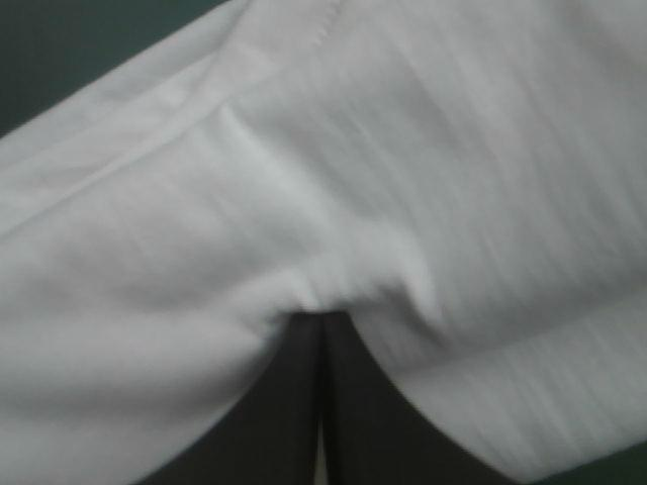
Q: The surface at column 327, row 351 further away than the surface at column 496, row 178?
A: No
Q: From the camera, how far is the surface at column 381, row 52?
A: 0.114 meters
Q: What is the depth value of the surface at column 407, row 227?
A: 0.118 meters
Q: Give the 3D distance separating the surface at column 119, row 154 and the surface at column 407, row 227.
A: 0.068 meters
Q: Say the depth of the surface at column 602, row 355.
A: 0.125 meters
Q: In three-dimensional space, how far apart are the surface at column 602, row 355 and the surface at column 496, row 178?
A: 0.052 meters
